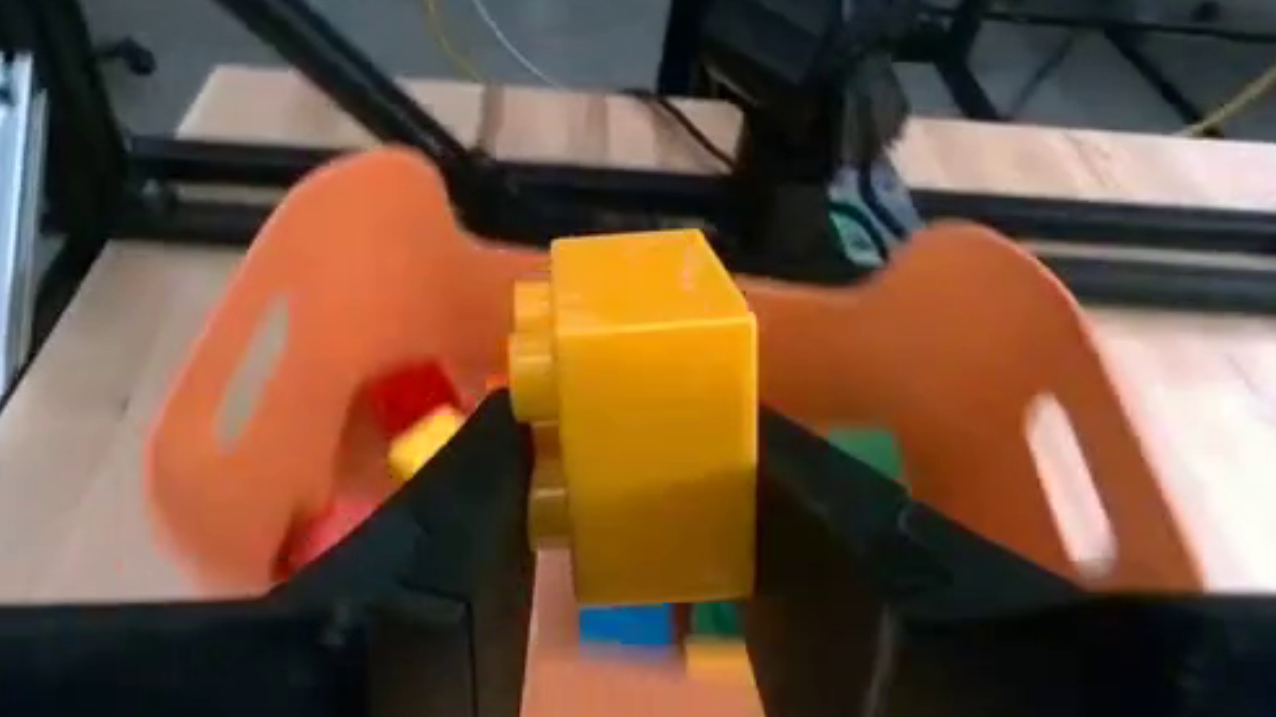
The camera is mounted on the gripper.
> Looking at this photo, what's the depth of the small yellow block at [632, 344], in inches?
3.2in.
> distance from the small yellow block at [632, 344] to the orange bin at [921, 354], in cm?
28.5cm.
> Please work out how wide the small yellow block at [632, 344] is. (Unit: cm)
2.4cm.
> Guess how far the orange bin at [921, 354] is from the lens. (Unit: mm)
330mm.
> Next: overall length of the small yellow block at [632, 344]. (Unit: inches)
1.7in.
